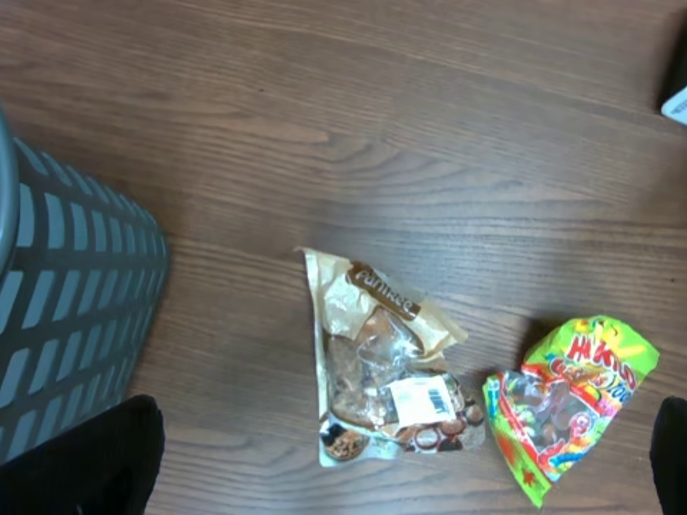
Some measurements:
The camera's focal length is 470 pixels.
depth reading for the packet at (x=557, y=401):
40.0 centimetres.
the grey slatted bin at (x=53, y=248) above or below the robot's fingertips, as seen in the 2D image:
Above.
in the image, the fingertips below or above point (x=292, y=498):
Above.
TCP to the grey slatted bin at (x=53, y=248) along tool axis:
12.0 centimetres.
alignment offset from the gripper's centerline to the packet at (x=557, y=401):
Right 13.4 centimetres; down 21.4 centimetres.
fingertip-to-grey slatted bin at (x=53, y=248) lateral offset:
Left 15.9 centimetres.
